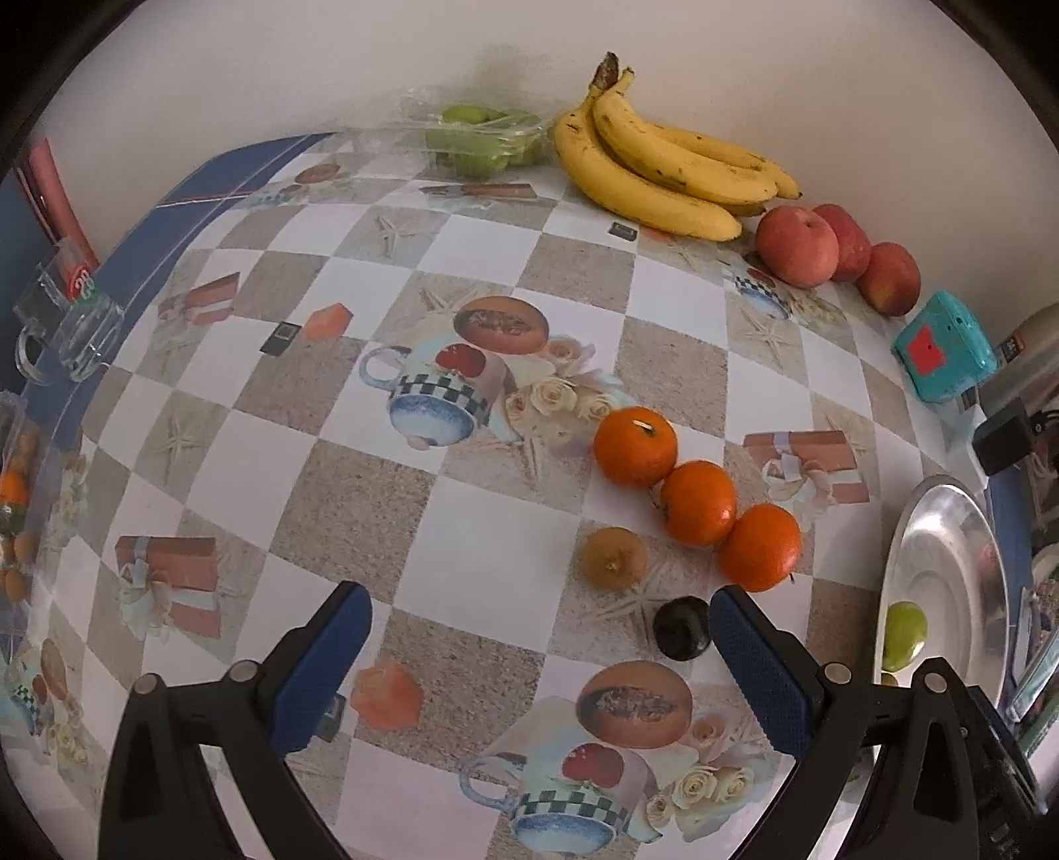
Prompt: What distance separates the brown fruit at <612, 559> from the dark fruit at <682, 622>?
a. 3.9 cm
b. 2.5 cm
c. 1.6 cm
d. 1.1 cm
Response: a.

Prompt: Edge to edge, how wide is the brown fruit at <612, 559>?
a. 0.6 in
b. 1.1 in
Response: b.

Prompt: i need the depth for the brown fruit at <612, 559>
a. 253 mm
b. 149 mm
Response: b.

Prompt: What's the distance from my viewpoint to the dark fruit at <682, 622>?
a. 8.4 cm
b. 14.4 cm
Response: b.

